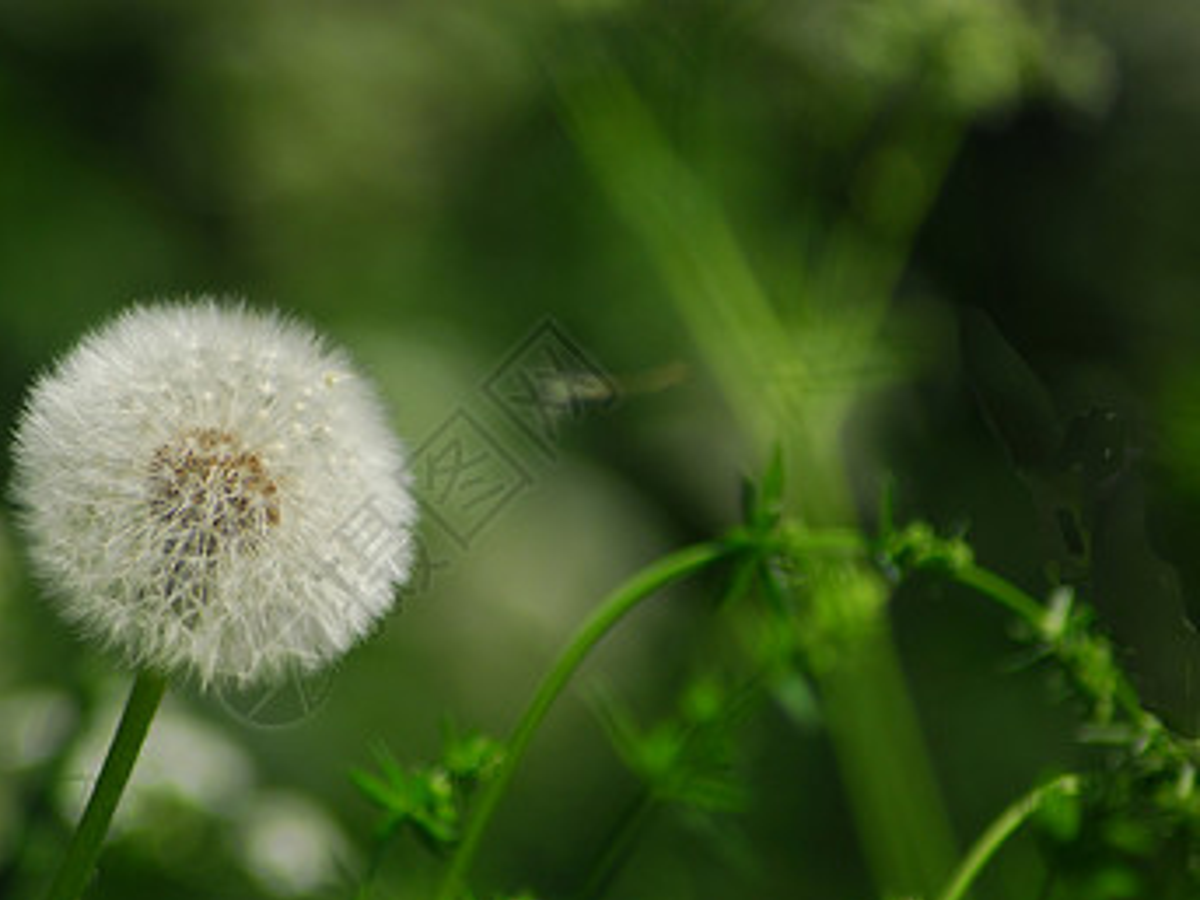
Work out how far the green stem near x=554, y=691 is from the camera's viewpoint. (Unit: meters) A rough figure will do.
0.26m.
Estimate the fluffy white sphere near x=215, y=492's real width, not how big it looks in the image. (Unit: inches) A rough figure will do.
2in.
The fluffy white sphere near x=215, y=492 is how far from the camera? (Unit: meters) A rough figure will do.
0.28m.
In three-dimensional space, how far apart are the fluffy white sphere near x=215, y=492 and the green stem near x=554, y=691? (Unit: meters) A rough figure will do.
0.05m.
